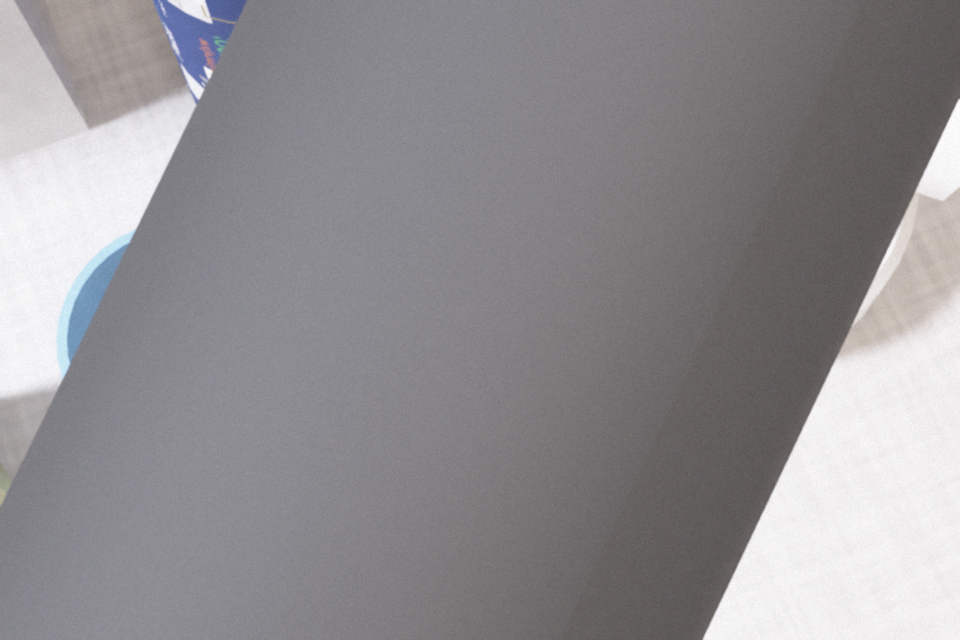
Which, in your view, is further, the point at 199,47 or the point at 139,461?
the point at 199,47

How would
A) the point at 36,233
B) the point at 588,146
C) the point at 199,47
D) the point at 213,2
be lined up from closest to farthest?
the point at 588,146 < the point at 213,2 < the point at 199,47 < the point at 36,233

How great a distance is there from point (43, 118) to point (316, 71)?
415 mm

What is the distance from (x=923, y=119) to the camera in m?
0.160

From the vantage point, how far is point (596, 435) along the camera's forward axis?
145 millimetres

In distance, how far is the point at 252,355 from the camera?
146mm

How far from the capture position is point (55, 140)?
55.8 cm

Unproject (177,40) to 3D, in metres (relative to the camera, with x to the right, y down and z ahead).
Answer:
(-0.094, -0.087, 0.491)

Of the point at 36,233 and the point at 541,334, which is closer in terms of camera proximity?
the point at 541,334

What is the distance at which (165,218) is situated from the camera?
16.1 centimetres

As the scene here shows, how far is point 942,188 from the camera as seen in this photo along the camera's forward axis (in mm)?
373

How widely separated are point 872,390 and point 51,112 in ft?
0.967

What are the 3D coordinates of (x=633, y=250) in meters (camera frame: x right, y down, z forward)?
(0.014, -0.006, 0.144)

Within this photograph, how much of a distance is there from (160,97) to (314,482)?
44.3 centimetres

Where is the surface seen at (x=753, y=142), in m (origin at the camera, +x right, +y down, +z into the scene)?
(0.025, -0.016, 0.146)

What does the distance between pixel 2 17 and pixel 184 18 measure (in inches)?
2.34

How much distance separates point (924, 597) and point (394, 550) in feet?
1.319

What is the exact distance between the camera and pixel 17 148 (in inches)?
21.77

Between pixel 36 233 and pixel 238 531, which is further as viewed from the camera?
pixel 36 233

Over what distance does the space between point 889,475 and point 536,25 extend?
0.406 meters

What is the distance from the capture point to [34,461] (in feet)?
0.537

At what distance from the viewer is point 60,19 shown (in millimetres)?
574

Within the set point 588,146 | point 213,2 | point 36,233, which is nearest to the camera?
point 588,146
